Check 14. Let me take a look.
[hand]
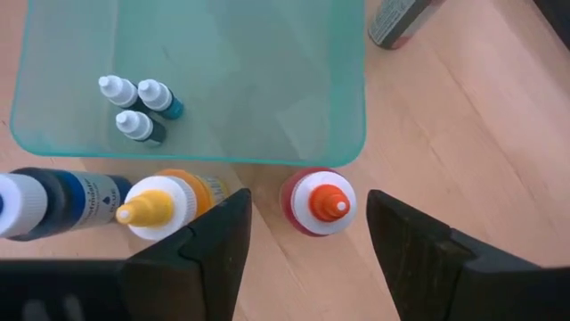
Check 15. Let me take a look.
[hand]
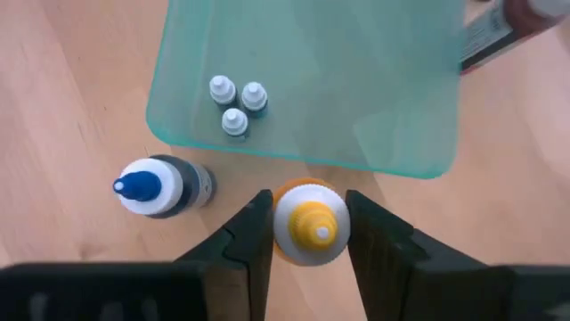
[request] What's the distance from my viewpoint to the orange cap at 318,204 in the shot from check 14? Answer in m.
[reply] roughly 0.123 m
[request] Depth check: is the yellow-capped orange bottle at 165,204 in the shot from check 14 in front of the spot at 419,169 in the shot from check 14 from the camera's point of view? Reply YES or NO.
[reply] YES
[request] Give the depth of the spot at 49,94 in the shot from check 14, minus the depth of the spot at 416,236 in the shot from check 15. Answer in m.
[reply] 0.149 m
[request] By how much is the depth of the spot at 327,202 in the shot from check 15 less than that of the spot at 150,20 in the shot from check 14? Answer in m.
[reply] 0.137 m
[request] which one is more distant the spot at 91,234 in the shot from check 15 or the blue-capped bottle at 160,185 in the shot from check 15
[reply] the spot at 91,234 in the shot from check 15
